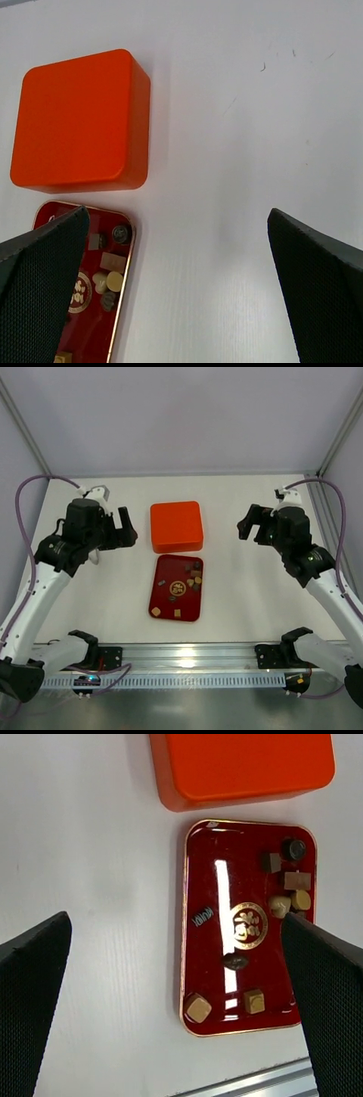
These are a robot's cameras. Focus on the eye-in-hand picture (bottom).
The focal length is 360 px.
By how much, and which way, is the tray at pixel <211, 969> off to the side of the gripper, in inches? 1.4 in right
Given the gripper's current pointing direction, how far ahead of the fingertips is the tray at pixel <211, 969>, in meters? 0.102 m
